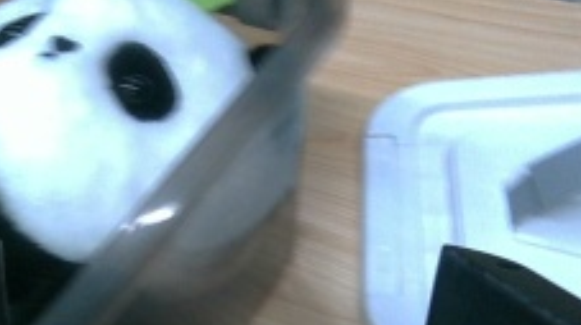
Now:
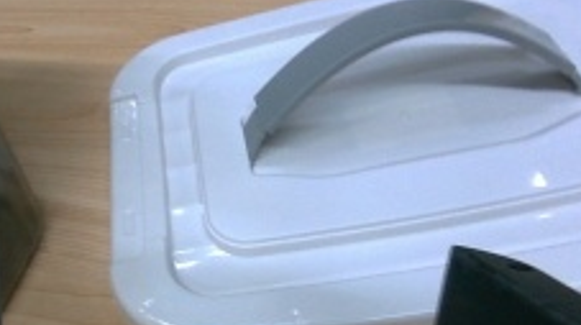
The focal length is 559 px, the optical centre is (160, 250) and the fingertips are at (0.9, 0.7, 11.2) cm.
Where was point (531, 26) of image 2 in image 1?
out of view
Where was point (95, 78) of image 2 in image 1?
[346, 106]
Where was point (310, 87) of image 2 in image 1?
out of view
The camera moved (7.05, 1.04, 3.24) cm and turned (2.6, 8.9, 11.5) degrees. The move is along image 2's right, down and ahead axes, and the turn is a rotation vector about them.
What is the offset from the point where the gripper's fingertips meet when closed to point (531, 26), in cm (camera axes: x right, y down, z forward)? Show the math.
In image 1: out of view, so can't triangulate
Depth by eye ≈ 20.0 cm
Right of the camera ≈ 13.4 cm
Down from the camera ≈ -8.1 cm
From the fingertips = (right, down, depth) - fingertips = (13.4, -8.1, 20.0) - (0.9, 0.7, 11.2) = (12.5, -8.8, 8.8) cm
Between the fingers? no
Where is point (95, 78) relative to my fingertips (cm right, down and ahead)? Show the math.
In image 1: (346, 106)
Lens distortion: small
With the camera's turn undone = (346, 106) rotated by (-2.6, -8.9, -11.5) degrees = (225, 113)
Parallax in x = 225 - 95 = 130 px
Pixels from centre = 225 - 160 = 65 px
Depth = (focal length × move right - pixels from centre × move ahead) / parallax = (559 × 7.05 - 65 × 3.24) / 130 = (3940.95 - 210.6) / 130 = 3730.35 / 130 = 28.7 cm
Right of the camera = (x - centre x) × depth / focal length = (95 - 160) × 28.7 / 559 = -3.3 cm
Down from the camera = (y - centre y) × depth / focal length = (78 - 250) × 28.7 / 559 = -8.8 cm
From the fingertips = (right, down, depth) - fingertips = (-3.3, -8.8, 28.7) - (0.9, 0.7, 11.2) = (-4.2, -9.5, 17.5) cm
Between the fingers? no
